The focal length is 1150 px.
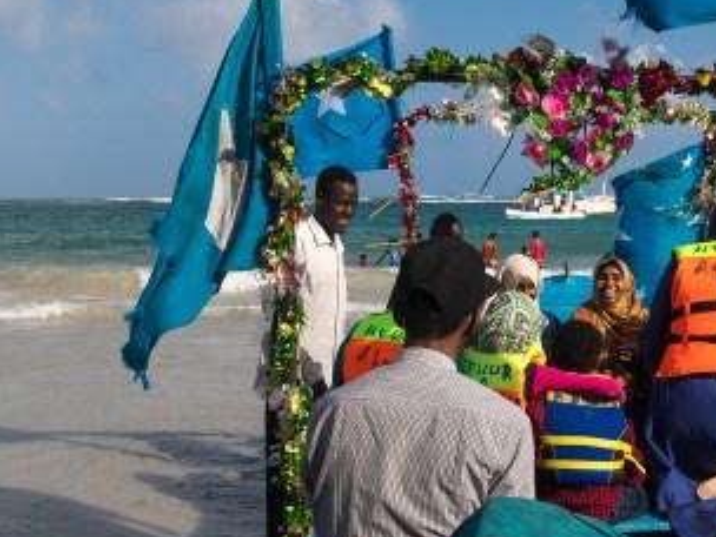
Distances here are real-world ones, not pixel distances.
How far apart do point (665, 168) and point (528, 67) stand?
20.6 feet

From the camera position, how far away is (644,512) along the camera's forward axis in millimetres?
4410

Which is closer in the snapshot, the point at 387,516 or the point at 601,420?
the point at 387,516

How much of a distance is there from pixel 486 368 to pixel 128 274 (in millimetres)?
24039

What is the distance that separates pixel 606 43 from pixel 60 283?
2433 cm

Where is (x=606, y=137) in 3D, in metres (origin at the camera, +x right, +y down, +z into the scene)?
(0.94, -0.49, 4.38)

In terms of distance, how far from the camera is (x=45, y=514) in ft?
25.7

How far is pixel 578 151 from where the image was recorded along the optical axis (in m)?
4.38

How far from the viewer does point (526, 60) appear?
4.29m

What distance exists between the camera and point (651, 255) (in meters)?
10.4

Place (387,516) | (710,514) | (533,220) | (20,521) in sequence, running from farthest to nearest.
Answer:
1. (533,220)
2. (20,521)
3. (710,514)
4. (387,516)

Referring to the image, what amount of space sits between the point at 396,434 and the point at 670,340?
1.99m

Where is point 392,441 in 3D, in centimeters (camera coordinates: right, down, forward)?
(8, 43, 282)

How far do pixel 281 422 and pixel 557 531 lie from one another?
7.91 feet

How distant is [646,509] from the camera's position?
4.43m

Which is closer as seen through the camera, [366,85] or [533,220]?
[366,85]

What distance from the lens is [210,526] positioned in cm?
758

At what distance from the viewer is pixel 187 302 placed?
4789 mm

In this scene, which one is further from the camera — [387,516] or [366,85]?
[366,85]

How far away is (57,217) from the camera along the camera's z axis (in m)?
72.6

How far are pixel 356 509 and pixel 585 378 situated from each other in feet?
5.84

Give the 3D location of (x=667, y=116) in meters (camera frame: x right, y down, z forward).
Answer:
(1.22, -0.60, 4.56)

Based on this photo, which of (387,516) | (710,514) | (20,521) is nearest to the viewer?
(387,516)
